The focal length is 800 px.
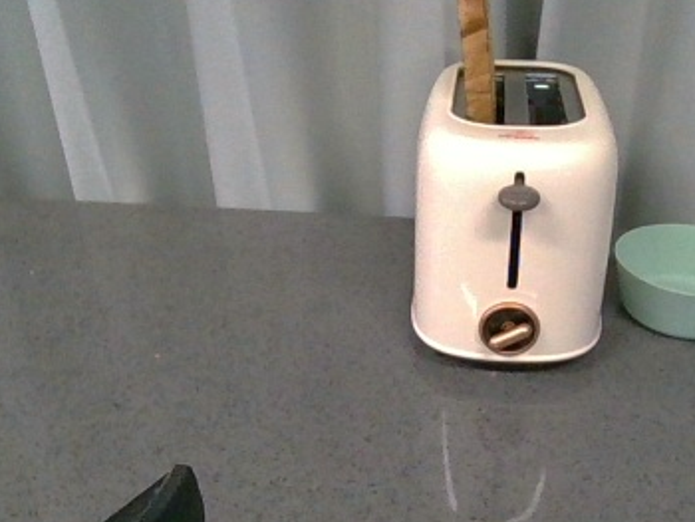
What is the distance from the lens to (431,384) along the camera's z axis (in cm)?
53.4

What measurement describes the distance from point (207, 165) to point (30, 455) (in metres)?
0.391

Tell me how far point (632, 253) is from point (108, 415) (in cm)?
41.5

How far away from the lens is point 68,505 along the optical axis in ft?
1.481

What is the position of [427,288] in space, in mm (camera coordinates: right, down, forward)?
(55, 19, 532)

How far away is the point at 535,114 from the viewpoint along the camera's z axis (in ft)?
1.779

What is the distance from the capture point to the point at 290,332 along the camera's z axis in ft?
1.989

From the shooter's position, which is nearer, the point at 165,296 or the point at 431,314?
the point at 431,314

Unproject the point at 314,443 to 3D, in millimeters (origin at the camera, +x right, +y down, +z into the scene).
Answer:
(-20, 112, 485)

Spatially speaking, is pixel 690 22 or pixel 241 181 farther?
pixel 241 181

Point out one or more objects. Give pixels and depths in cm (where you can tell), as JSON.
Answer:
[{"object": "cream toaster", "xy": [515, 211], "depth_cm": 47.0}, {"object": "mint-green bowl", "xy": [694, 280]}]

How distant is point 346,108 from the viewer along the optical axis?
0.770m

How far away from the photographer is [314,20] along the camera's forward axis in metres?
0.734

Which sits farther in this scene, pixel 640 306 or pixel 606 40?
pixel 606 40

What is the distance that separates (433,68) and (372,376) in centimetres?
28.9

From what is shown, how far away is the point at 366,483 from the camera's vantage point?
45.0 centimetres

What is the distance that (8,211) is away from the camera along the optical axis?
33.39 inches

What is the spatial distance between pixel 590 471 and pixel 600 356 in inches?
4.98
